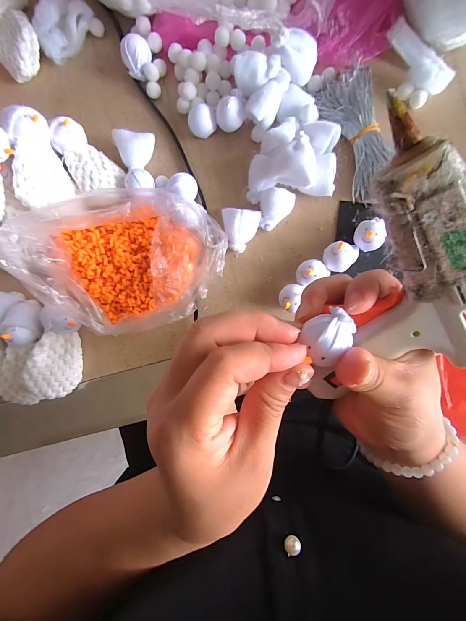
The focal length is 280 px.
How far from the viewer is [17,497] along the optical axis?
111.1cm

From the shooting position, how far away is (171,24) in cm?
24.2

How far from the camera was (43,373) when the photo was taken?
0.786ft

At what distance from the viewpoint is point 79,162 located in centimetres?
24.8

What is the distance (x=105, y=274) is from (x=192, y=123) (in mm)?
153

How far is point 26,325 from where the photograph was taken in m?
0.24

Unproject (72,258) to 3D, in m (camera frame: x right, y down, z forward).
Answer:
(-0.141, -0.045, 0.248)

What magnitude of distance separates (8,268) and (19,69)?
203 mm

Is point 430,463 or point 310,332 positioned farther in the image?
point 430,463

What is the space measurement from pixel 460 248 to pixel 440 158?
3.7 centimetres

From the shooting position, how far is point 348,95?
0.790 feet

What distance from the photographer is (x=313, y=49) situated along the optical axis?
23.0cm

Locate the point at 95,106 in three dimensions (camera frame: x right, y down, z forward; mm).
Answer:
(-132, -197, 273)

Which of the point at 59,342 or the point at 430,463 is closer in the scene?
the point at 430,463

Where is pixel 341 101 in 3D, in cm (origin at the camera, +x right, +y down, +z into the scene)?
(9.4, -18.1, 24.5)

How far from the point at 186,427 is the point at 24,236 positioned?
0.701ft

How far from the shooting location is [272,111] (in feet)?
0.78

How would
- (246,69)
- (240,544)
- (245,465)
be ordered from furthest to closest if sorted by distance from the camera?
1. (246,69)
2. (240,544)
3. (245,465)

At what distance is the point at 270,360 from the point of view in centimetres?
12.2

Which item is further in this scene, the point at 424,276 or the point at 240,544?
the point at 240,544

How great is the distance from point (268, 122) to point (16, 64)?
0.784 ft

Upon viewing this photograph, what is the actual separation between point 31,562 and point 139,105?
378 millimetres

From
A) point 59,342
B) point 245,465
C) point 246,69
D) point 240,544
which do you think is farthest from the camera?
point 59,342
